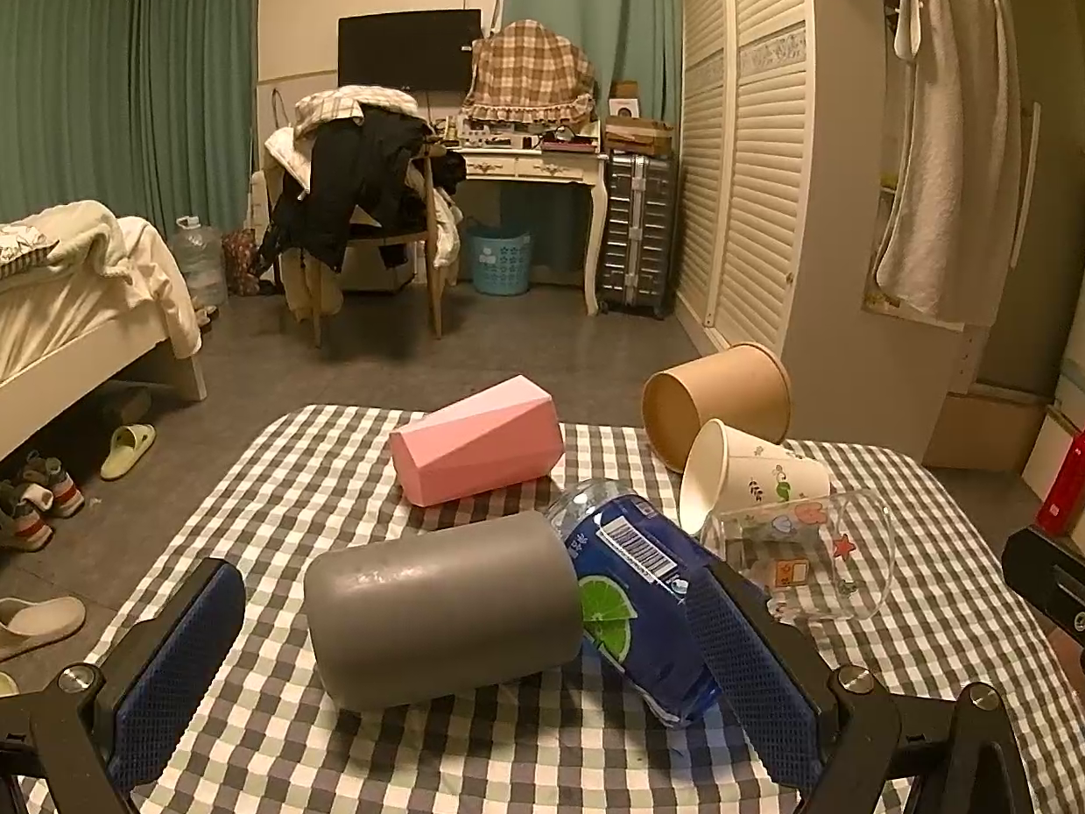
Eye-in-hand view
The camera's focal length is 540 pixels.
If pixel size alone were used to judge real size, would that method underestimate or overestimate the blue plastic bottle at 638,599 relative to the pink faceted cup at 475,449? overestimate
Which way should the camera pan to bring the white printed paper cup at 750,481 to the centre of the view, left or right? right
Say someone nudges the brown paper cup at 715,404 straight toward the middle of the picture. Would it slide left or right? left
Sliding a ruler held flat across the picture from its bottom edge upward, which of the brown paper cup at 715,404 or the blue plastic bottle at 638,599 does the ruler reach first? the blue plastic bottle
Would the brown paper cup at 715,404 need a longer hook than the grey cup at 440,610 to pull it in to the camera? yes
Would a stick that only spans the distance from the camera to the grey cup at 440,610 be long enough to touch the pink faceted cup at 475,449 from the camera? no
